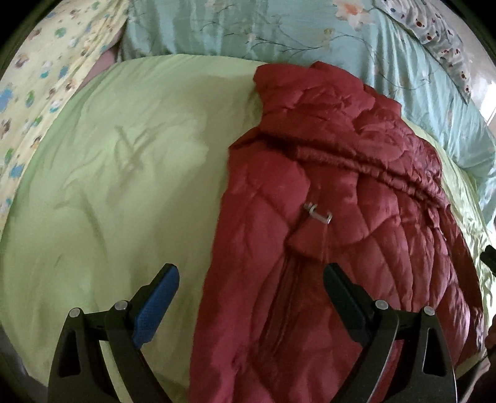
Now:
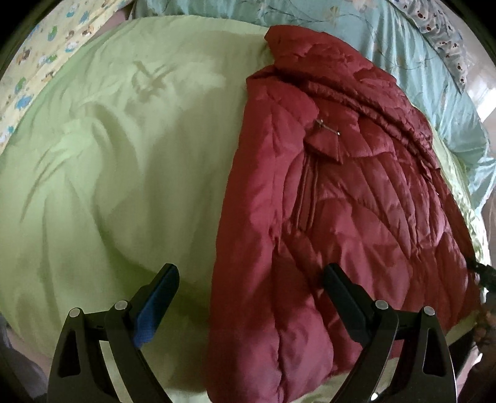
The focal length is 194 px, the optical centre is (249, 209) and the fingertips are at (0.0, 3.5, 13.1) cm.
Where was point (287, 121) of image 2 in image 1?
[265, 223]
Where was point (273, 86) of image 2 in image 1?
[255, 163]
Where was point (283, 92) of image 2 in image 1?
[266, 172]
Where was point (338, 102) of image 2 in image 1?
[334, 166]
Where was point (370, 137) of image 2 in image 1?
[368, 207]
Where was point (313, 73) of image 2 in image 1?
[303, 137]
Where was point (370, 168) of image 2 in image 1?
[362, 258]
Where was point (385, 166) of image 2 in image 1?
[382, 244]
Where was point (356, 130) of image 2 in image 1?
[353, 203]
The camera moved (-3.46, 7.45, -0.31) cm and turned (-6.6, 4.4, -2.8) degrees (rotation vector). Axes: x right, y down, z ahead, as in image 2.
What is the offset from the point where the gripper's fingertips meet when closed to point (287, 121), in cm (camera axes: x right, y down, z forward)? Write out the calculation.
In image 1: (265, 223)
Lens distortion: too large to triangulate
Depth by eye ≈ 16.2 cm
Right of the camera ≈ 3.4 cm
Down from the camera ≈ -8.0 cm
From the fingertips = (right, down, depth) − fingertips = (3.4, -8.0, 16.2) − (0.0, 3.5, 13.1) = (3.4, -11.5, 3.1) cm
Is that point where the fingertips would close? no
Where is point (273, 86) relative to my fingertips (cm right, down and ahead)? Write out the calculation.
In image 1: (255, 163)
Lens distortion: too large to triangulate
Depth by eye ≈ 19.2 cm
Right of the camera ≈ 2.8 cm
Down from the camera ≈ -14.3 cm
From the fingertips = (right, down, depth) − fingertips = (2.8, -14.3, 19.2) − (0.0, 3.5, 13.1) = (2.8, -17.8, 6.1) cm
Is that point where the fingertips would close? no
